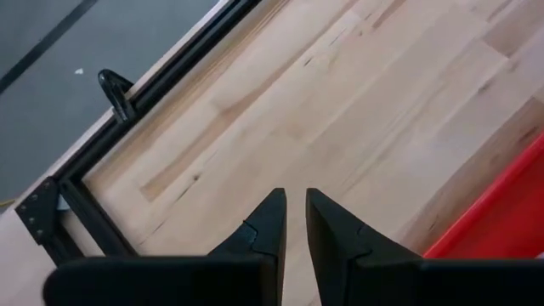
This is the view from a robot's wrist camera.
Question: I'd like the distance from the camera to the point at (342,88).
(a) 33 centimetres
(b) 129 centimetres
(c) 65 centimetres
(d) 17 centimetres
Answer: a

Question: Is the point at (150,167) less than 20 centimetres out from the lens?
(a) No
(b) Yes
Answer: a

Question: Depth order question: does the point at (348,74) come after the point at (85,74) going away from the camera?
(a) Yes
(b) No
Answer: b

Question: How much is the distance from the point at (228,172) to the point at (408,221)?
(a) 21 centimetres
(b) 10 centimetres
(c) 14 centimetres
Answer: a

